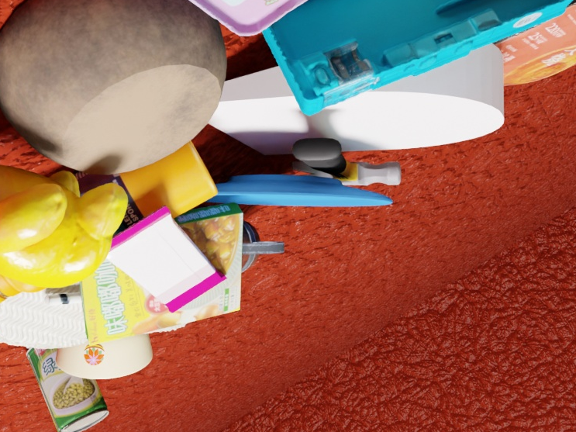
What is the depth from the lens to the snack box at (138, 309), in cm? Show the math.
Edges: (81, 299), (242, 252)
Physical size parallel to the image plane ≈ 17.3 cm
Apparent size = √((242 - 81)² + (299 - 252)²) = 168 px
Focal length ≈ 710 px
Depth = focal length · physical size / apparent size = 710 · 17.3 / 168 = 73.1 cm
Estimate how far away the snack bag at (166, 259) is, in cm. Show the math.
Edges: (132, 225), (194, 299)
Physical size parallel to the image plane ≈ 9.0 cm
Apparent size = √((194 - 132)² + (299 - 225)²) = 97 px
Depth = focal length · physical size / apparent size = 710 · 9.0 / 97 = 65.9 cm
